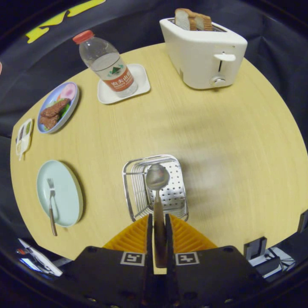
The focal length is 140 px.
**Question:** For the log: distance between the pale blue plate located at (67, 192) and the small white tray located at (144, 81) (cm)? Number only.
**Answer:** 37.8

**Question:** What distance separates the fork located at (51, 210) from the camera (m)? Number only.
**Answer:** 0.280

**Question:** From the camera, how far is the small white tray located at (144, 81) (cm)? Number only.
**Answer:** 30.2

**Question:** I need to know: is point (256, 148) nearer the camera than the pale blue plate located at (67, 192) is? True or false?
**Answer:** true

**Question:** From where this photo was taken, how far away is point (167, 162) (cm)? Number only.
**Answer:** 25.6

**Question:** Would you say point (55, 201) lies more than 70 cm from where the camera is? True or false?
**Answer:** false

